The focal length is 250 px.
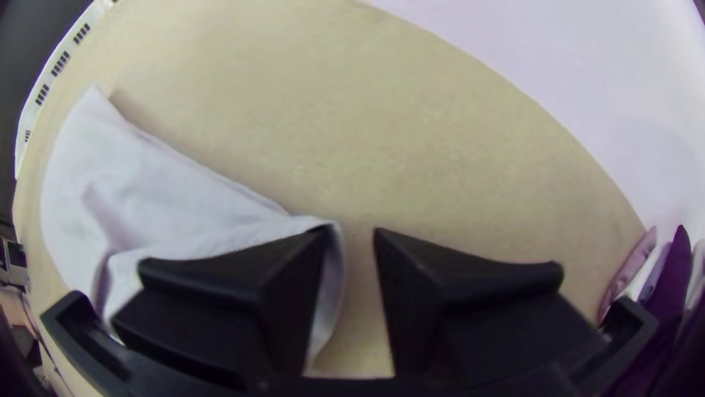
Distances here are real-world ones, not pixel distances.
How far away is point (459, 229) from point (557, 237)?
0.278ft

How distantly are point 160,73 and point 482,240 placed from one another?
0.298 meters

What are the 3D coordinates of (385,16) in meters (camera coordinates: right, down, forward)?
(0.028, -0.130, 0.186)

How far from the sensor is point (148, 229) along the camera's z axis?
11.6 cm

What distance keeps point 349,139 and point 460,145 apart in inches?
2.76

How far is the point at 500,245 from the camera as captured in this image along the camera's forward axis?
5.18 inches

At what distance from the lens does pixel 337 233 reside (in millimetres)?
135

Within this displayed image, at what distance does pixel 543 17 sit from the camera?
15.9cm

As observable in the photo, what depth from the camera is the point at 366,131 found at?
15.4 centimetres

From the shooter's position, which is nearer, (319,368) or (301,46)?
(319,368)

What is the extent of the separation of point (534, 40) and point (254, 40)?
0.272 m

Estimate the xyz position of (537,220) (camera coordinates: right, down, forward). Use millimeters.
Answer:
(125, 35, 135)

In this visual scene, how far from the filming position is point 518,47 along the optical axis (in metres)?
0.202

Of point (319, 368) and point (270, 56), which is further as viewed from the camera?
point (270, 56)

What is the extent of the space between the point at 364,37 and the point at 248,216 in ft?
0.501

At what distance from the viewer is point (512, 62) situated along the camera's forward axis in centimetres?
20.9

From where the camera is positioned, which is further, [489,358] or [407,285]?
[407,285]

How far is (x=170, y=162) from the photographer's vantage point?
0.125m

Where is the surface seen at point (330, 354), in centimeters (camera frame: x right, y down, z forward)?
(-1.3, 10.6, 11.5)

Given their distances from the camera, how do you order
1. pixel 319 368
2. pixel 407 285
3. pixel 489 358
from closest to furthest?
1. pixel 489 358
2. pixel 407 285
3. pixel 319 368

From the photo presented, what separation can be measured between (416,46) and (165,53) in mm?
243

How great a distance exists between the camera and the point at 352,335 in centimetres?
11.8

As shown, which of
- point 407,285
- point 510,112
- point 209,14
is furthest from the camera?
point 209,14
